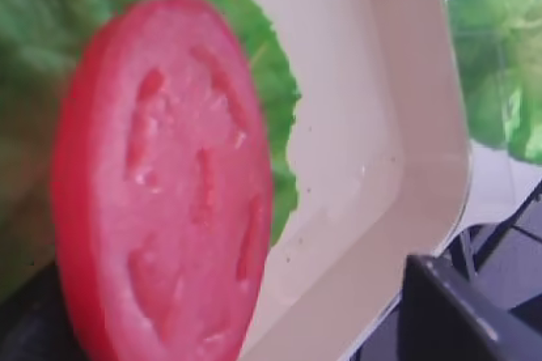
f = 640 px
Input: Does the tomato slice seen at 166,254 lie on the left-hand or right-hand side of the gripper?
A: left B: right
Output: A
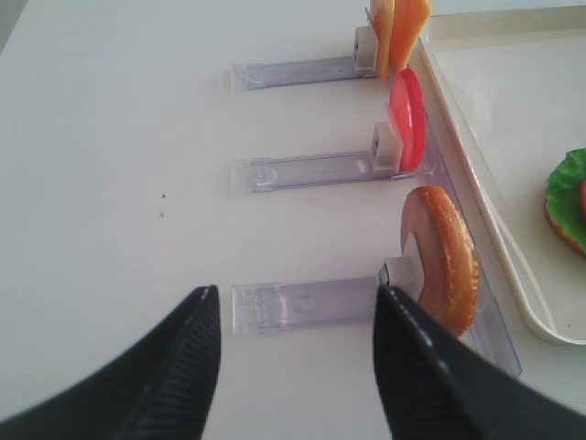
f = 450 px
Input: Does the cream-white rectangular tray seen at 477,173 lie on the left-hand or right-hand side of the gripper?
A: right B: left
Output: A
